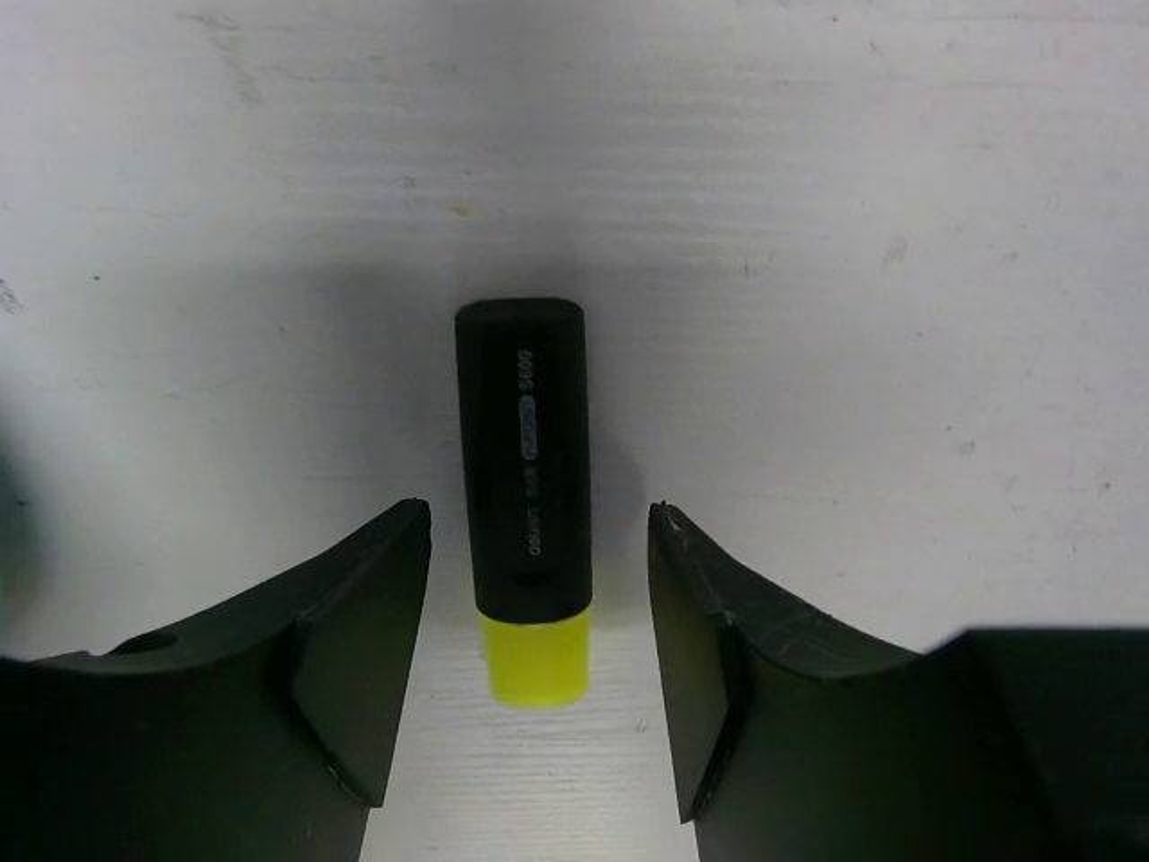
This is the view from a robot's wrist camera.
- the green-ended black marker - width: 2.5 centimeters.
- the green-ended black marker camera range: 12.8 centimeters.
